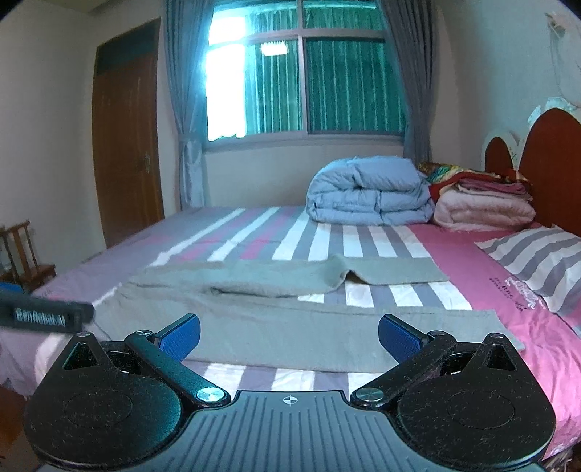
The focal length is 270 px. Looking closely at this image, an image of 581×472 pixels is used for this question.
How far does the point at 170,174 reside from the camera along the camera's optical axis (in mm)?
1934

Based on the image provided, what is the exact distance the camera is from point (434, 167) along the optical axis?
1.147 meters

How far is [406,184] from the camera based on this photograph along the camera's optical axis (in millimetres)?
987

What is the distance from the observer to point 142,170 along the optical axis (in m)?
1.922

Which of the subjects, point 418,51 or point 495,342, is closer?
point 495,342

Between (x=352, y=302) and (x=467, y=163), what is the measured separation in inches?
65.45

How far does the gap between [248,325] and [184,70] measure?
6.347ft

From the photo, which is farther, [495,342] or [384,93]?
[384,93]

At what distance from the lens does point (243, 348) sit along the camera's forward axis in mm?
397

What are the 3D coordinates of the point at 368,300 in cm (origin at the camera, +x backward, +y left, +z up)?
(-52.7, -14.3, -10.4)

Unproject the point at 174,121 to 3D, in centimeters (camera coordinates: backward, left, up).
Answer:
(-179.0, 96.4, 100.5)

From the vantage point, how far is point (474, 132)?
54.65 inches

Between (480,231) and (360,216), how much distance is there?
0.505m

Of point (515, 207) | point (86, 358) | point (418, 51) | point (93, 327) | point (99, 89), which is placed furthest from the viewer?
point (99, 89)

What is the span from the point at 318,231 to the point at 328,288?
1.437ft

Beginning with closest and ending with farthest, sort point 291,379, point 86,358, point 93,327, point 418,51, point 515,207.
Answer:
point 86,358
point 291,379
point 93,327
point 515,207
point 418,51

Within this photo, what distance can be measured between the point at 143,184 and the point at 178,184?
0.340 meters

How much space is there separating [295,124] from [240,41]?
0.831m

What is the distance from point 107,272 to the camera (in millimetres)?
692

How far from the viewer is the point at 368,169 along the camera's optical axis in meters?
1.017

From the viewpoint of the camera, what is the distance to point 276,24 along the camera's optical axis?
1.534 metres

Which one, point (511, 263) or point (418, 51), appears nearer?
point (511, 263)

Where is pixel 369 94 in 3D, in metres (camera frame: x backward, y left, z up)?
(-1.687, -0.523, 1.122)
